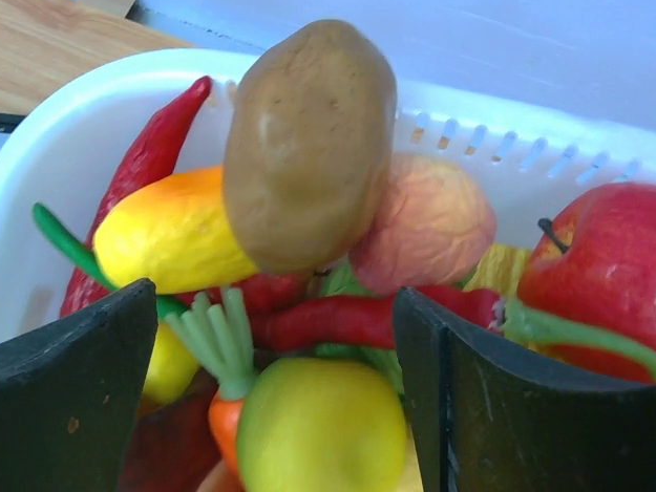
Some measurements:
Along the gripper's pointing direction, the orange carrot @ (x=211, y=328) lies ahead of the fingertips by 0.020 m.
